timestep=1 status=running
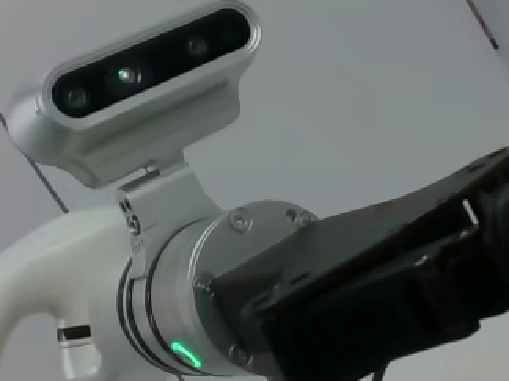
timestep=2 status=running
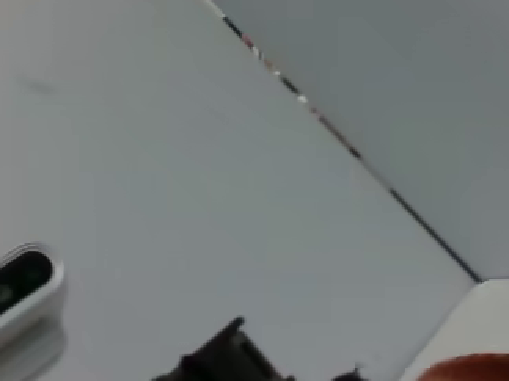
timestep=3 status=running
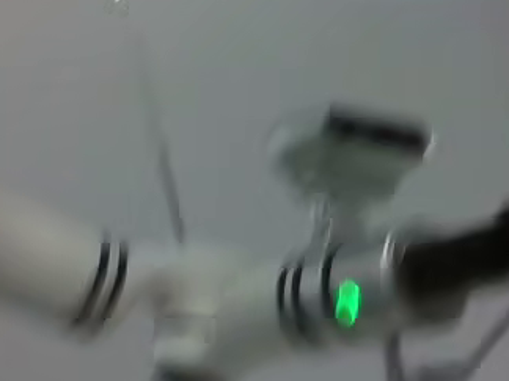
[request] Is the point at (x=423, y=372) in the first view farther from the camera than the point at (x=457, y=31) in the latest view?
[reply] No
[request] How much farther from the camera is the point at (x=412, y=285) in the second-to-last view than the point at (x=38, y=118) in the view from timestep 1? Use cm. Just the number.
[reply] 66.8
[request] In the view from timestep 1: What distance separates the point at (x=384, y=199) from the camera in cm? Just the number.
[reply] 88.7
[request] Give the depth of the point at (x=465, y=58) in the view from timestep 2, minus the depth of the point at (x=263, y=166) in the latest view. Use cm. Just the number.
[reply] -26.9
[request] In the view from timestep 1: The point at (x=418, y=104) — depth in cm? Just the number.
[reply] 88.4
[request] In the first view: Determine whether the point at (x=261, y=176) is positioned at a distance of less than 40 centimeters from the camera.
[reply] No
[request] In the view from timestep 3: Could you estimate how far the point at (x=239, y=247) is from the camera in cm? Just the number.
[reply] 94.0
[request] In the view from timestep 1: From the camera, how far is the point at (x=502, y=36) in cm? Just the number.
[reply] 87.7
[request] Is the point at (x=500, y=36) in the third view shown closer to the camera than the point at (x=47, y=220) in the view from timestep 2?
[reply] No
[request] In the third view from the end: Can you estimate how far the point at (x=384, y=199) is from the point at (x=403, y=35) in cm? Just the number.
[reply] 15.5
